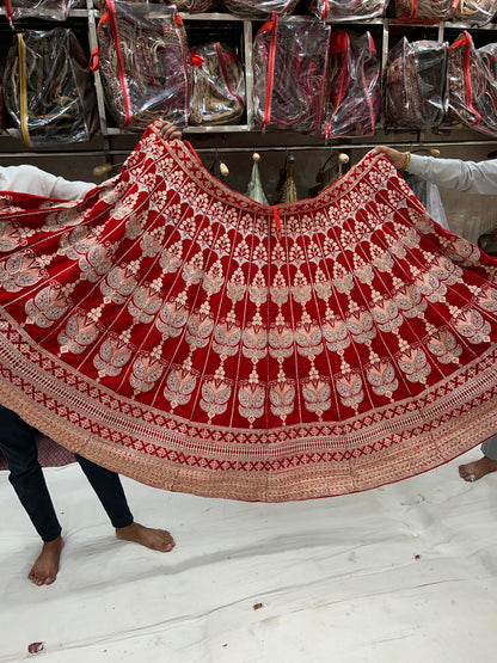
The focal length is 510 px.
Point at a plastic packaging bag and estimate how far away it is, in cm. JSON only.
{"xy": [290, 74], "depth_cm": 221.6}
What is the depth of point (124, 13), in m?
2.030
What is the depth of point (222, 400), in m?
1.615
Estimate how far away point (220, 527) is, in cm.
189.4
